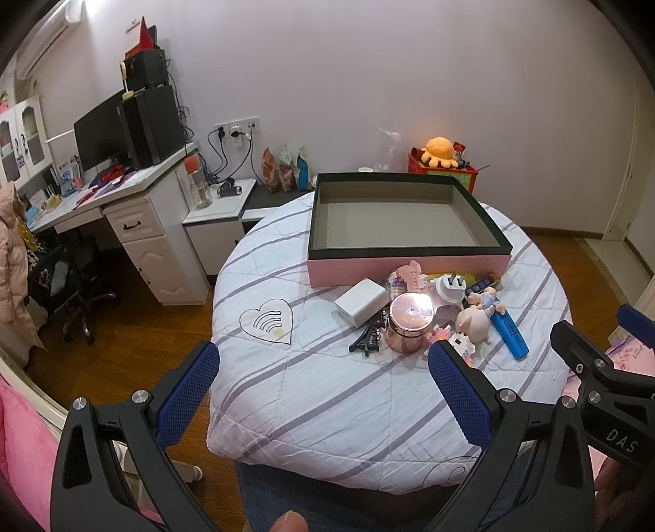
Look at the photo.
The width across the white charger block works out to 5.4 cm.
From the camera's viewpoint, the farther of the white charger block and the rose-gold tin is the white charger block.
